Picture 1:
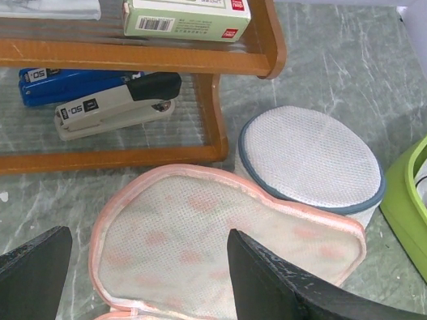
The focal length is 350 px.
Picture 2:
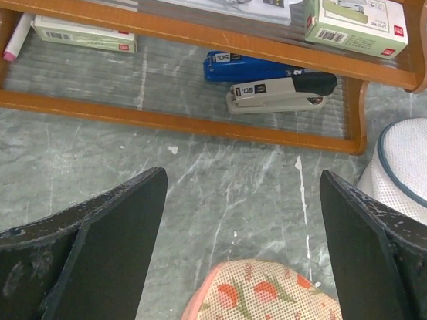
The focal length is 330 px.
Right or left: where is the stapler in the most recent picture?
Right.
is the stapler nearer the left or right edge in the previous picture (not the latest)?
Left.
